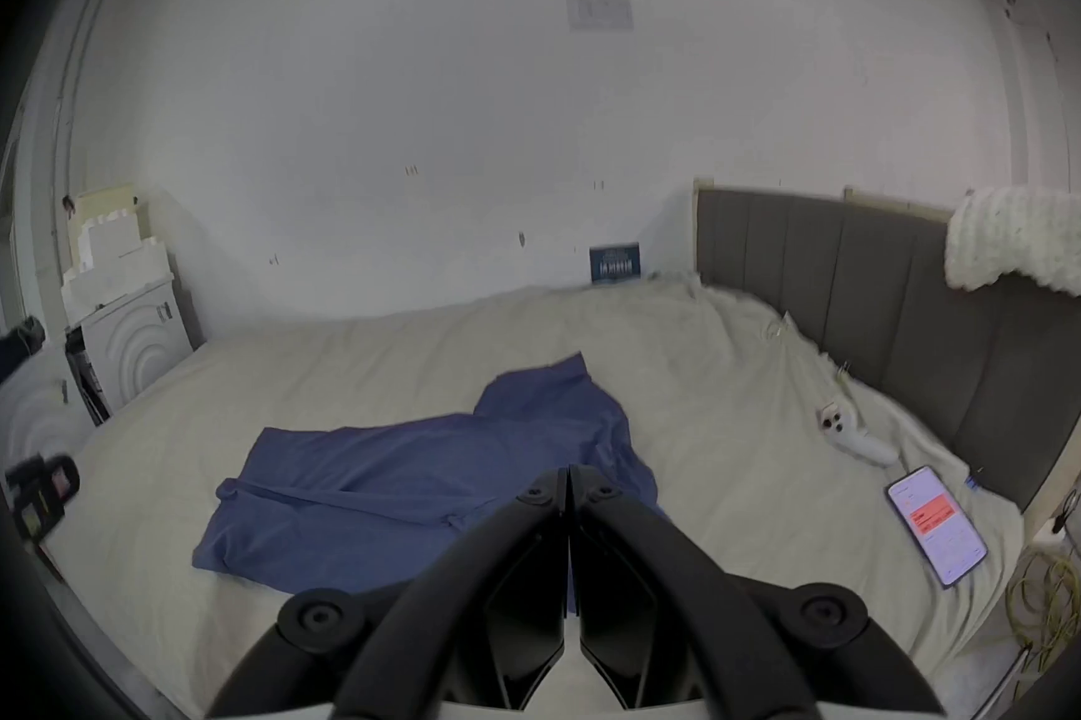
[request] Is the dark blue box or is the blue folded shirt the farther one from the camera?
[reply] The dark blue box
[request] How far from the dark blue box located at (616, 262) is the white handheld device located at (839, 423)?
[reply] 92.8 centimetres
